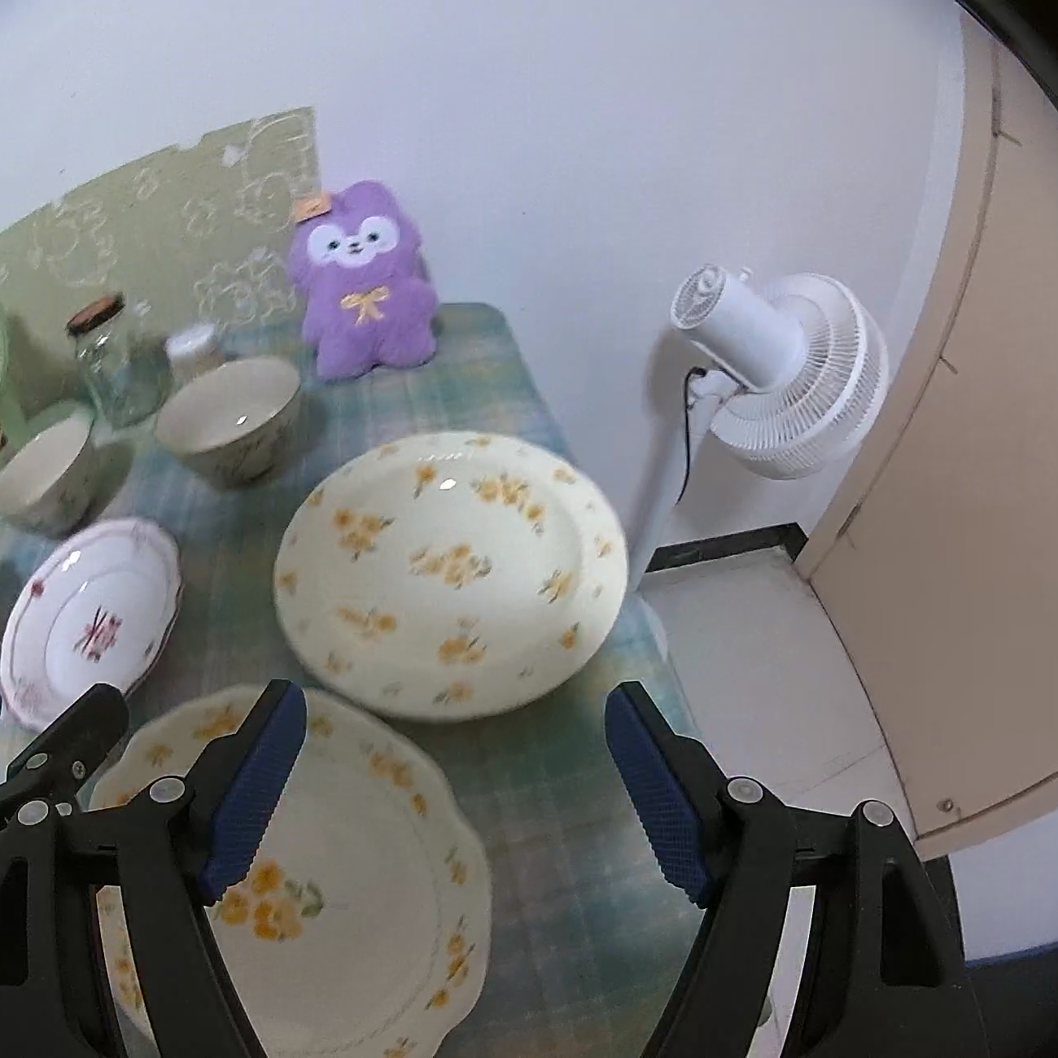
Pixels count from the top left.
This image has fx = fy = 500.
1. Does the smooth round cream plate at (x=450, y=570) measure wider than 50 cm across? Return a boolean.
False
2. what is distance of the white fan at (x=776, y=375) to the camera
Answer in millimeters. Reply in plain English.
In camera coordinates, the white fan at (x=776, y=375) has a depth of 472 mm.
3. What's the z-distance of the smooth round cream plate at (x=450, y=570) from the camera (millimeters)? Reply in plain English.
The camera sees the smooth round cream plate at (x=450, y=570) at a depth of 311 mm.
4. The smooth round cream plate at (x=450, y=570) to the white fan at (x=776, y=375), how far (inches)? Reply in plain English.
The smooth round cream plate at (x=450, y=570) and the white fan at (x=776, y=375) are 18.4 in apart.
